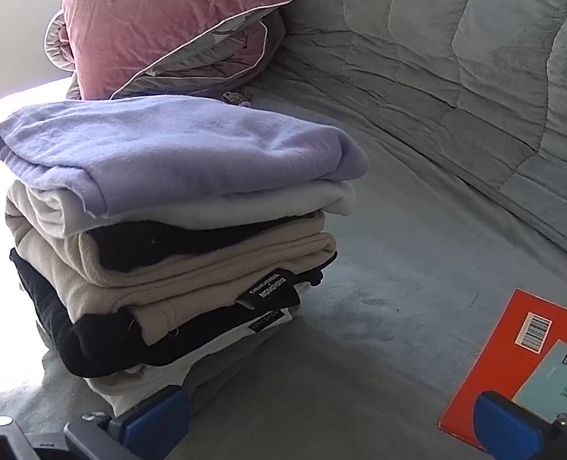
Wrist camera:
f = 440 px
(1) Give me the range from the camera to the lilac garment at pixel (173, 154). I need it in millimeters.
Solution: 179
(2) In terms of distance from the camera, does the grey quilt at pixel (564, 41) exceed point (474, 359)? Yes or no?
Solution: yes
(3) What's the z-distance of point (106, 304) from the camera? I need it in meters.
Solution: 0.193
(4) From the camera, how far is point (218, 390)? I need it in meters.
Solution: 0.254
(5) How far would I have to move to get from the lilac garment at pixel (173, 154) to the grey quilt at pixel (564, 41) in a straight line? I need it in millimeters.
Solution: 434
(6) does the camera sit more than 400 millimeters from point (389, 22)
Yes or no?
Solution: yes
